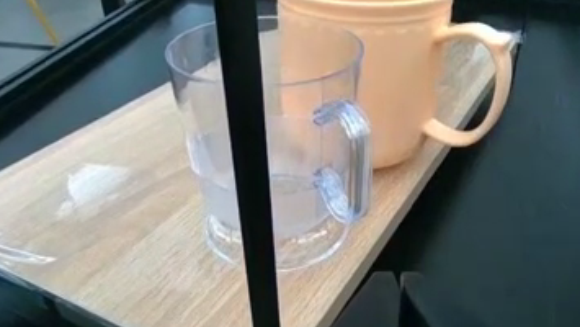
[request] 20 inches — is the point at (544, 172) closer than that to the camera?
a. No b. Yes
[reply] b.
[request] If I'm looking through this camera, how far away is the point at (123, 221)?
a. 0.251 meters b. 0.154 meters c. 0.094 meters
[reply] a.
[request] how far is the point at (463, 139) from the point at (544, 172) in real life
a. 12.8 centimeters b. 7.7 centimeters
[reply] a.
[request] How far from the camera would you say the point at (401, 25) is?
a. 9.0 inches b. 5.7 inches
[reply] a.
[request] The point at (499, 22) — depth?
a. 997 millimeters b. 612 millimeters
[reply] b.
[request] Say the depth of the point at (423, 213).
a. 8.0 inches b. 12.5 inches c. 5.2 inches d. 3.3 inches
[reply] b.
